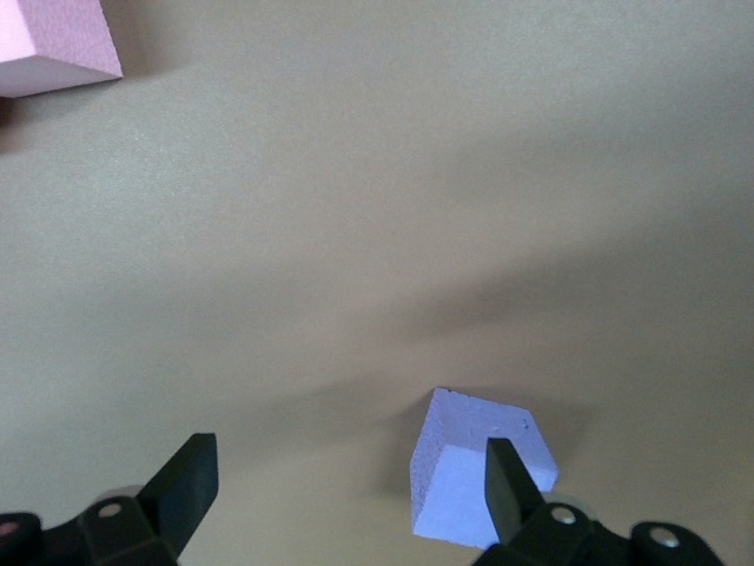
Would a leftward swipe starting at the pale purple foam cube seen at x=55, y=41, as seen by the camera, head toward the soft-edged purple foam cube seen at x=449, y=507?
no

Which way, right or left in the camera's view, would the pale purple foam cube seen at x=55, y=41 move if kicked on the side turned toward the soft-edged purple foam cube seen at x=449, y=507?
left

